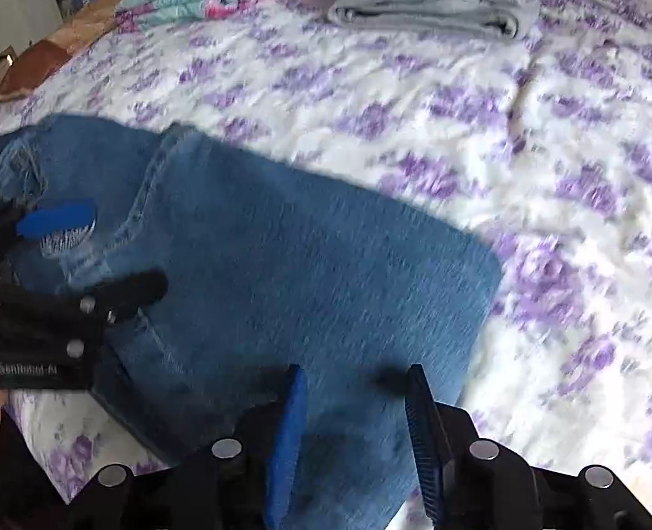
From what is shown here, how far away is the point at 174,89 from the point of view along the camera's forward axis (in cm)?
38.8

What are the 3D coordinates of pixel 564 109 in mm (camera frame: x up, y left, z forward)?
(127, -187, 249)

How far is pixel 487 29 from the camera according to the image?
33.4 centimetres

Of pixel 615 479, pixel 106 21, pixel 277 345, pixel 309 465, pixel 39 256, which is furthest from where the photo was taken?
pixel 106 21

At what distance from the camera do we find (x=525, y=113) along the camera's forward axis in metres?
0.25

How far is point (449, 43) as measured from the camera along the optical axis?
0.34 m

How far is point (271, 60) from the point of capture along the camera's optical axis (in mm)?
380

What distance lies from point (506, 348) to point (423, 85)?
0.734 ft

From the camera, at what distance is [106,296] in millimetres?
150

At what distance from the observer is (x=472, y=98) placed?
0.27m

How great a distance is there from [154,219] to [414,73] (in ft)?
0.78

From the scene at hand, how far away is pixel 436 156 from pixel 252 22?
16.15 inches

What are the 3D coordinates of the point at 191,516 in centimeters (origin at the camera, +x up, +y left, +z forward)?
(-4.4, 2.5, 5.6)

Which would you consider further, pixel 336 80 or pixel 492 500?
pixel 336 80

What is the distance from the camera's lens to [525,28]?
12.70 inches

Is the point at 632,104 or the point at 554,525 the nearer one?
the point at 554,525

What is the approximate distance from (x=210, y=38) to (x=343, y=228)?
1.471 feet

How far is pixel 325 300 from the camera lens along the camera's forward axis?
0.15 m

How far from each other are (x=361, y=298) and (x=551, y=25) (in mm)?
463

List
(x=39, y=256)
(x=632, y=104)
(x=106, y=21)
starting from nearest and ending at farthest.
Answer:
(x=39, y=256)
(x=632, y=104)
(x=106, y=21)

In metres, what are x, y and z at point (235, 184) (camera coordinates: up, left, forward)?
(0.039, 0.044, 0.182)

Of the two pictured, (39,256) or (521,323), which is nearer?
(521,323)

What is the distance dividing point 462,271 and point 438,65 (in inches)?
9.59
